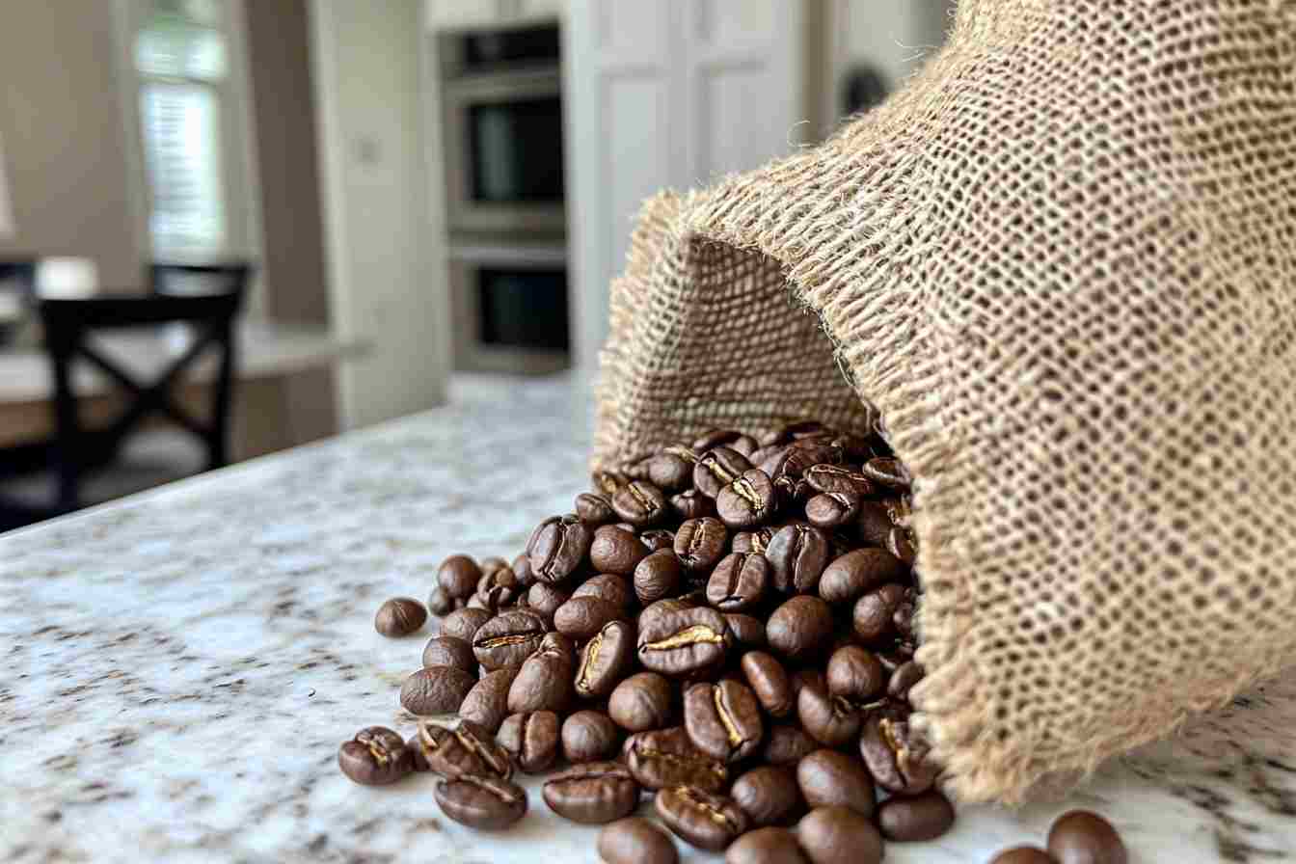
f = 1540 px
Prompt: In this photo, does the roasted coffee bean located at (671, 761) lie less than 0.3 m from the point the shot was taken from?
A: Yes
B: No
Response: A: Yes

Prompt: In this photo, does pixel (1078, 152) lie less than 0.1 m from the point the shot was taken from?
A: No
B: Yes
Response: A: No

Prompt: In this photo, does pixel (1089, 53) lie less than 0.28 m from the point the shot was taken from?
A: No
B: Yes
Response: B: Yes

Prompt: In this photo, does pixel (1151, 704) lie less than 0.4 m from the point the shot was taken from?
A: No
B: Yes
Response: B: Yes

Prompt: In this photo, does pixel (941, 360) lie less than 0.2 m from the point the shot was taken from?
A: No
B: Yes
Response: B: Yes

